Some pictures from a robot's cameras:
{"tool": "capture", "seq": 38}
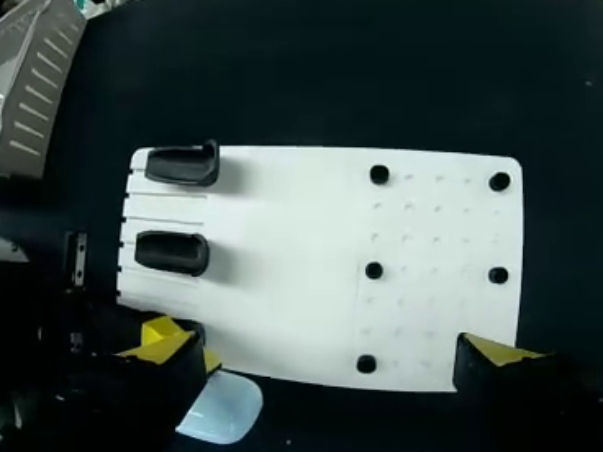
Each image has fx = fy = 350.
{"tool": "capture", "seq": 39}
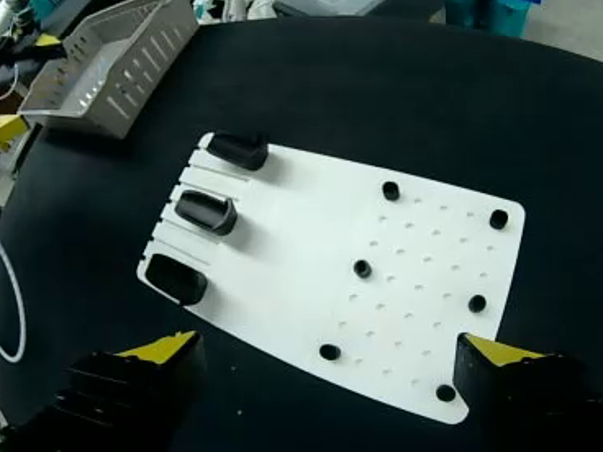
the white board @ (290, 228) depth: 264 millimeters.
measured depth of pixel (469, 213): 221 millimeters.
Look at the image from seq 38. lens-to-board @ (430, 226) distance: 208 millimeters.
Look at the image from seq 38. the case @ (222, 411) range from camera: 130 millimeters.
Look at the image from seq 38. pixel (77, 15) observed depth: 301 millimeters.
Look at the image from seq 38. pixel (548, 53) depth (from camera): 206 millimeters.
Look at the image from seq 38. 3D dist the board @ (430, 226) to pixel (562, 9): 259 millimeters.
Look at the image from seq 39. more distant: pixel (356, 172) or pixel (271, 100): Pixel (271, 100).
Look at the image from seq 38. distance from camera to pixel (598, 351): 175 millimeters.
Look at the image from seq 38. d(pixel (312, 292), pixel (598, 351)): 224 millimeters.
